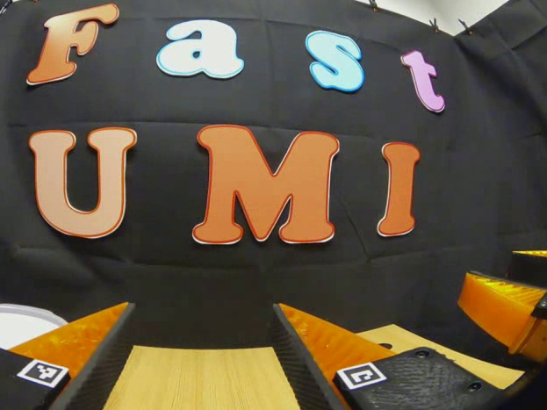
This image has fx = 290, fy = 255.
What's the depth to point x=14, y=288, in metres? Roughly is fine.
~0.45 metres
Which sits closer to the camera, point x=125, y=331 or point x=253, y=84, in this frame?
Point x=125, y=331
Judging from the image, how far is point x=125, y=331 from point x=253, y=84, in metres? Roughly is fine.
~0.68 metres
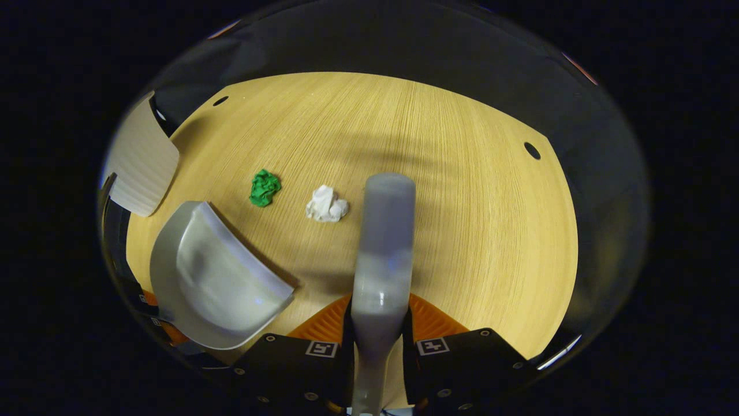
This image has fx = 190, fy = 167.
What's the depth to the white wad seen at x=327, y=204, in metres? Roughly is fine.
~0.17 metres
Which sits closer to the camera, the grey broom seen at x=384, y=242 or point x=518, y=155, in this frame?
The grey broom seen at x=384, y=242
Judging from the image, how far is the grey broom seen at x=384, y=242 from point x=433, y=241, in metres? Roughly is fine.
~0.09 metres
